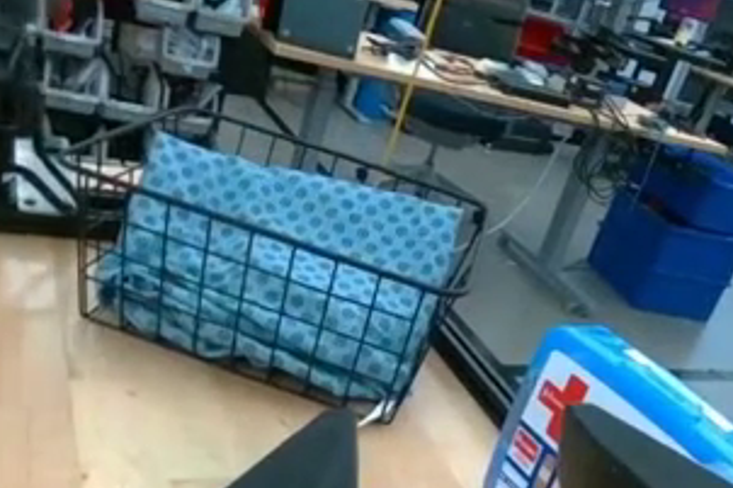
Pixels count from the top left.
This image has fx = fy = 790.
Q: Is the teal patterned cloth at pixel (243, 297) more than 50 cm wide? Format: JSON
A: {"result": false}
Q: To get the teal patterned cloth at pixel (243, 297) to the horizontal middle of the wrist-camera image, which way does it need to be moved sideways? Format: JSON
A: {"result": "right"}
